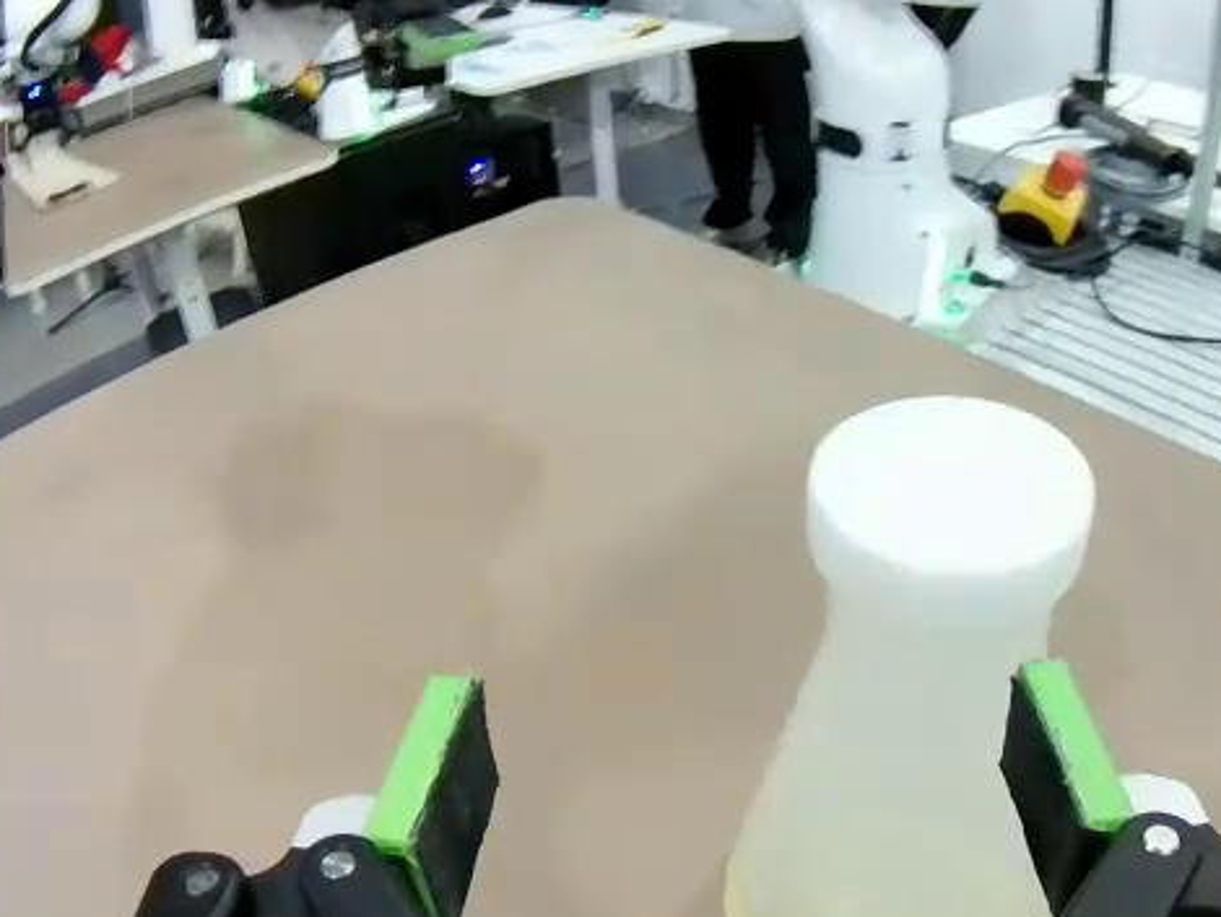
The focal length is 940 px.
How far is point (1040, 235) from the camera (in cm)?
94.7
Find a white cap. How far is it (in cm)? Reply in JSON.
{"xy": [949, 502], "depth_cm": 15.6}
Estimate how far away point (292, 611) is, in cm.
38.2
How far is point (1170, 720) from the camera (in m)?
0.309
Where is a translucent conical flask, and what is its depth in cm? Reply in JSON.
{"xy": [879, 868], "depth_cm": 17.9}
